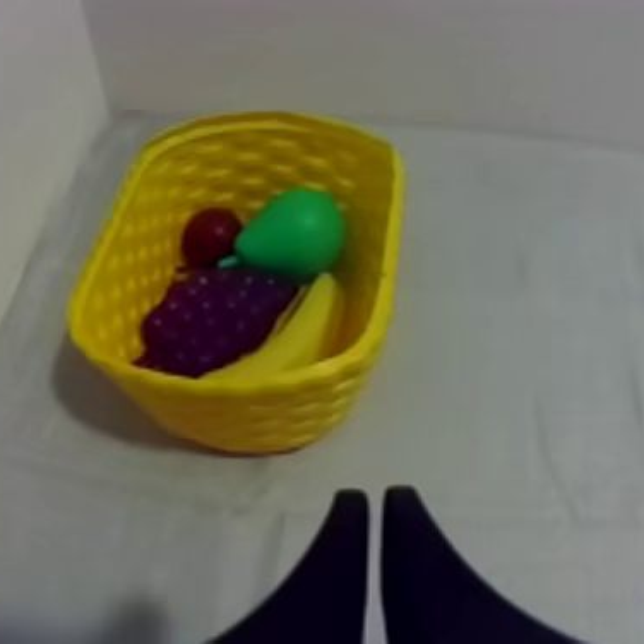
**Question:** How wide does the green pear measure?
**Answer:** roughly 6.8 centimeters

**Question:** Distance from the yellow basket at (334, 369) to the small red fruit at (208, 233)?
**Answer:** roughly 18.6 centimeters

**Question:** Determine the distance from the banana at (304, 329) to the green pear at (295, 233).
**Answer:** roughly 7.6 centimeters

